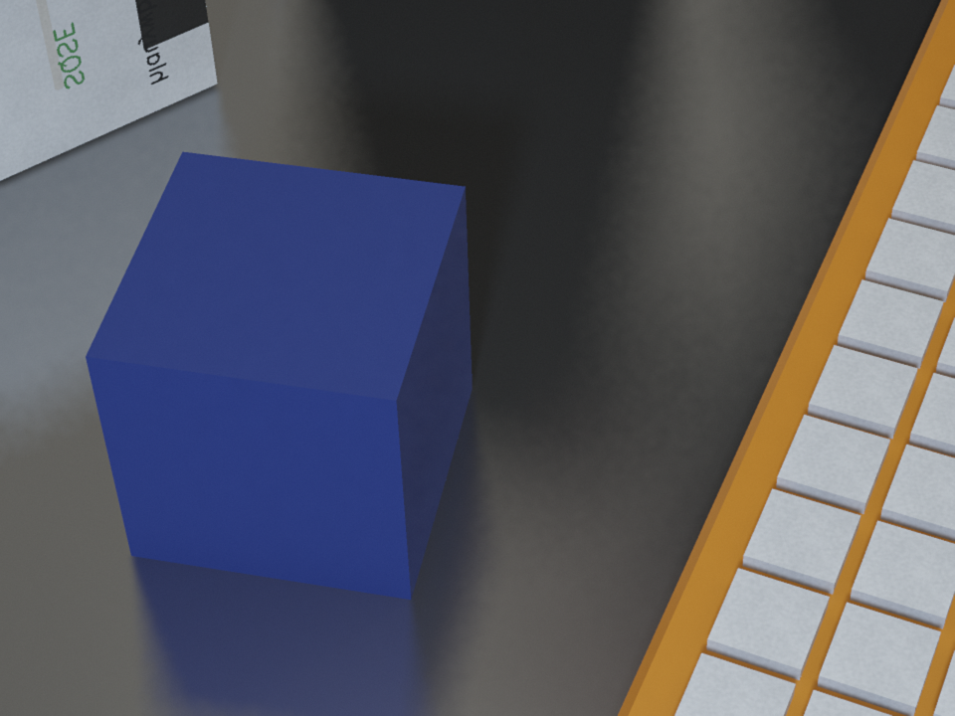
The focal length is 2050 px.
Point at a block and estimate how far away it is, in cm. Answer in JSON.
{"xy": [288, 372], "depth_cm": 33.3}
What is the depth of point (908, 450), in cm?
36.5
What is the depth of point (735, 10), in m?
0.484
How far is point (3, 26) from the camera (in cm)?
42.3
